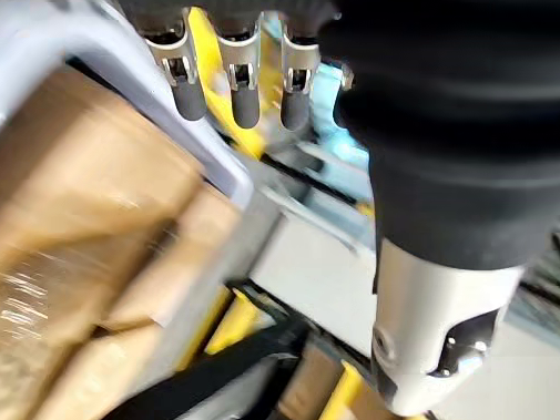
[INFO] range to pixel 379,86: 6.0 cm
[INFO] pixel 368,141 z distance from camera: 6.5 cm
[INFO] pixel 441,288 / pixel 379,86 distance: 4.4 cm
[INFO] lens-to-pixel 297,18 distance: 9.7 cm
